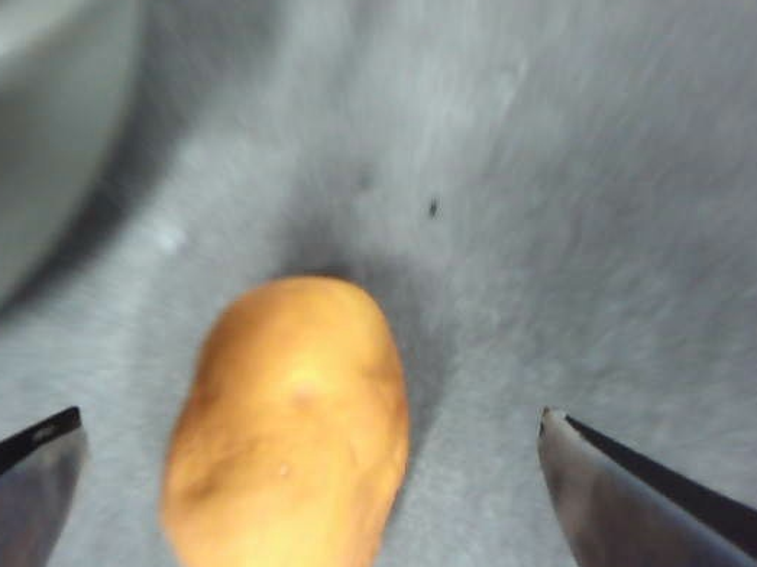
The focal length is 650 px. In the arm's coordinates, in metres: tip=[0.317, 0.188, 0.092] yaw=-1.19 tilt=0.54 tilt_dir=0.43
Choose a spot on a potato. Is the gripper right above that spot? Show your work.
Potato: at (291, 438)
Where the gripper would land: (315, 423)
Gap right in the image ~ -0.006 m
Gap up in the image ~ -0.003 m
Image right, in the arm's axes = (cos(yaw), sin(yaw)) = (cos(-1.19), sin(-1.19)) = (0.372, -0.928)
Image up, in the arm's axes = (-sin(yaw), cos(yaw)) = (0.928, 0.372)
Move = gap right * image right + gap up * image up = -0.006 * (0.372, -0.928) + (-0.003) * (0.928, 0.372) = (-0.005, 0.004) m
Goal = tip + move = (0.317, 0.188) + (-0.005, 0.004) = (0.312, 0.192) m
Distance to move = sqrt((-0.005)**2 + 0.004**2) = 0.006 m
Lined up (within 0.02 m)? 0.006 < 0.02, so yes
